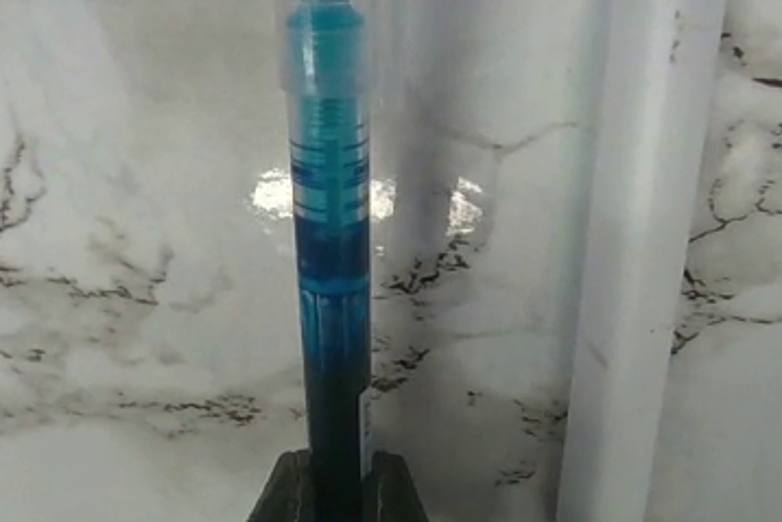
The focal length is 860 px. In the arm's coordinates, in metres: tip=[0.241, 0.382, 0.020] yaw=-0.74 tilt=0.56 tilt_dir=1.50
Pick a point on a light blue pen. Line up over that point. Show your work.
Light blue pen: pixel (339, 143)
Spot straight below the gripper: (362, 463)
Gap right in the picture ~ 0.010 m (measured parallel to the ground, though from here the point appears left of the landing spot)
Gap up in the picture ~ 0.062 m
Picture right, in the arm's axes = (cos(yaw), sin(yaw)) = (cos(-0.74), sin(-0.74)) = (0.738, -0.674)
Picture up, in the arm's axes = (-sin(yaw), cos(yaw)) = (0.674, 0.738)
Move = gap right * picture right + gap up * picture up = 0.010 * (0.738, -0.674) + 0.062 * (0.674, 0.738) = (0.049, 0.039) m
New position = tip + move = (0.241, 0.382) + (0.049, 0.039) = (0.290, 0.421) m
Length of the move = sqrt(0.049**2 + 0.039**2) = 0.063 m
Lined up before the move (within 0.02 m)? 0.063 >= 0.02, so no
